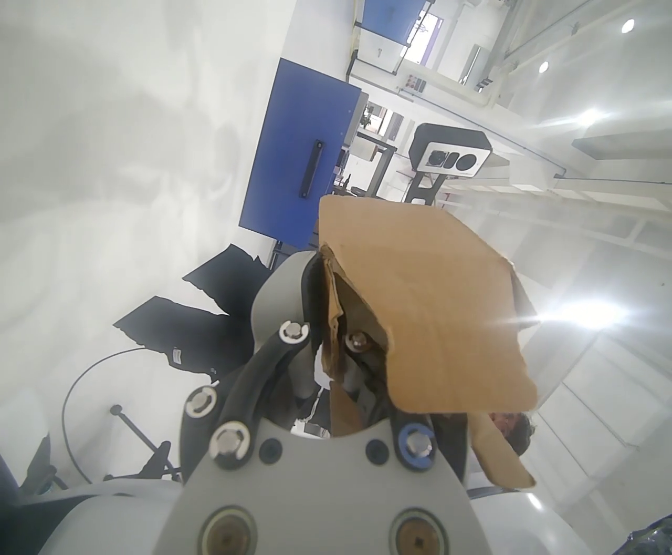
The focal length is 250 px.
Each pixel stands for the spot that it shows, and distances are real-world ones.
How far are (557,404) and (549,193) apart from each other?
417.7cm

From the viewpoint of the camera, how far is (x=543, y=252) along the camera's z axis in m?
5.018

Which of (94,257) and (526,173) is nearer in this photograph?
(94,257)

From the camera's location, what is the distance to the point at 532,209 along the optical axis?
5405 mm

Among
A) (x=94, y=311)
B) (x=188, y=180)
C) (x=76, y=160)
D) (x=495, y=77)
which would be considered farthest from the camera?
(x=495, y=77)

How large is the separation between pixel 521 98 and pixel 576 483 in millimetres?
7083

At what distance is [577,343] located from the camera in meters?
4.088

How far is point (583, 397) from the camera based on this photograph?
3.803 meters

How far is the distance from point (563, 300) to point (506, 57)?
15.992ft

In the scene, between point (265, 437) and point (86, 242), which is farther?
point (86, 242)

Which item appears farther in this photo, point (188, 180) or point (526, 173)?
point (526, 173)

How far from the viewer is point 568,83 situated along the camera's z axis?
13.127 feet

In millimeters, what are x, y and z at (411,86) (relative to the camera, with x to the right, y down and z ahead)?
(1803, -4052, 5158)

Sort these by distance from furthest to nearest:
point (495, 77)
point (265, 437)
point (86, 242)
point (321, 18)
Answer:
1. point (495, 77)
2. point (321, 18)
3. point (86, 242)
4. point (265, 437)

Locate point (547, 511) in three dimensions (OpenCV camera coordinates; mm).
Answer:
(277, 292, 276)

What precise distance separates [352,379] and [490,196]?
7950mm

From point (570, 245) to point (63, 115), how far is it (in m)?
6.644

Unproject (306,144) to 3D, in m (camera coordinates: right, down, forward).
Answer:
(-0.047, -0.315, 0.589)

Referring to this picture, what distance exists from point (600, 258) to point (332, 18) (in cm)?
567.5

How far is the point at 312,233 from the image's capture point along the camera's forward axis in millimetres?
684

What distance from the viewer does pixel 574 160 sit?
4.656 m

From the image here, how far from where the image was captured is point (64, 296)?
18.2cm

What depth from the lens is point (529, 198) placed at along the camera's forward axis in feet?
18.146
